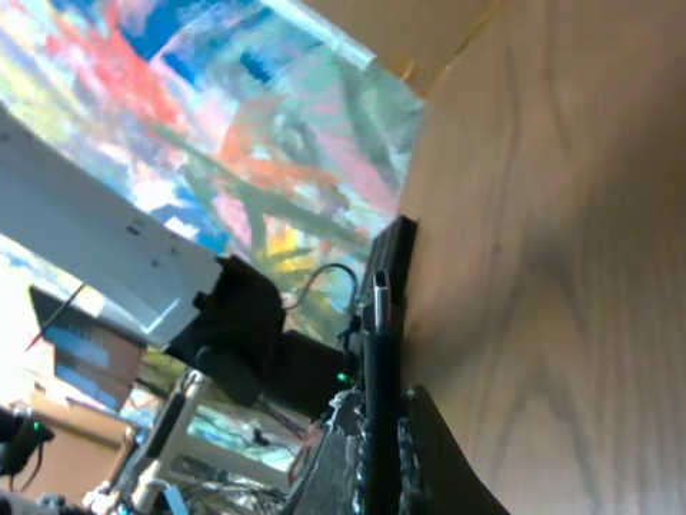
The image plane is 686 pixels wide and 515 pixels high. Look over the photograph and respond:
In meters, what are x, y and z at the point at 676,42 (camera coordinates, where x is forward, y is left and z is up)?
(0.264, -0.201, 0.130)

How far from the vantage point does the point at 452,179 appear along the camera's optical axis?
48.0 centimetres

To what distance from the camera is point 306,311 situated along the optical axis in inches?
56.79

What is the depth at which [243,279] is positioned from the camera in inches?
14.24

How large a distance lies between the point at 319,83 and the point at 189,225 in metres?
0.620

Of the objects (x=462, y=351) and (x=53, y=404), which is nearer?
(x=462, y=351)

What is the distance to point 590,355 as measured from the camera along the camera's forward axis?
214 millimetres

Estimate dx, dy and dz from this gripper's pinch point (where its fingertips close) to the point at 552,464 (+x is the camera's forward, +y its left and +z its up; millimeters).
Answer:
(111, -90, -60)

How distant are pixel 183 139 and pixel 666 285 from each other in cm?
102.5

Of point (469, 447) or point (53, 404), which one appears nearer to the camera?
point (469, 447)

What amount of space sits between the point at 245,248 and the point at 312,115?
51.0 cm

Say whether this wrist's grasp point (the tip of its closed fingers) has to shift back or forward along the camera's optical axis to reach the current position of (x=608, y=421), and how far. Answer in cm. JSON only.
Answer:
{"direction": "forward", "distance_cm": 9.6}

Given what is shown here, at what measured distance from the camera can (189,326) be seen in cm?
33.2

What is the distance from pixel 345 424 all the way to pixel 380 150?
0.874 metres

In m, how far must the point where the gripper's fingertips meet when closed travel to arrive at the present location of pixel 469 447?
0.193

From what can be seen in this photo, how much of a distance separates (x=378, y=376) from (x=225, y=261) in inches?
11.56

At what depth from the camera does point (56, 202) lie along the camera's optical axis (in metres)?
0.296

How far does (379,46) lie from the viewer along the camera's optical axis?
744 millimetres

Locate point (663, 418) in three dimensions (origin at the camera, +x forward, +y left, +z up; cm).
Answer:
(16.9, -12.3, -6.2)

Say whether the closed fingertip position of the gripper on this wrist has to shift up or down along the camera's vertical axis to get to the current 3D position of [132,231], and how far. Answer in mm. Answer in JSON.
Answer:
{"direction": "up", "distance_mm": 52}

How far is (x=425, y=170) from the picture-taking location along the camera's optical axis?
1.875 feet

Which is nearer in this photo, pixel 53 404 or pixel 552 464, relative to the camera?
pixel 552 464

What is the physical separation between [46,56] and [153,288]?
0.923 m

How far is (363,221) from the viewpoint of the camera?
3.540 ft

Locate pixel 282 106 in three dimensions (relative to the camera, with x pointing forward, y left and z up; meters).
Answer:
(0.908, 0.116, 0.293)

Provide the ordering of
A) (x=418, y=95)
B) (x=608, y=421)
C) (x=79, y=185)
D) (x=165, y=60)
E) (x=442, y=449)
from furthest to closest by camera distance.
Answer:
1. (x=165, y=60)
2. (x=418, y=95)
3. (x=79, y=185)
4. (x=608, y=421)
5. (x=442, y=449)

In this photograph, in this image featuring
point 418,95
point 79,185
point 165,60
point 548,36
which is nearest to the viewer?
point 79,185
